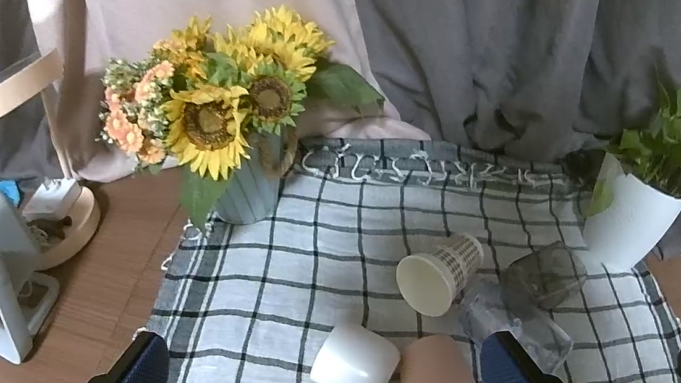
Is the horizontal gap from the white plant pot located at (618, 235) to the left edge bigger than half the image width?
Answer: yes
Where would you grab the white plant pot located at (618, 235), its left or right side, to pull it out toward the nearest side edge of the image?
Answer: right
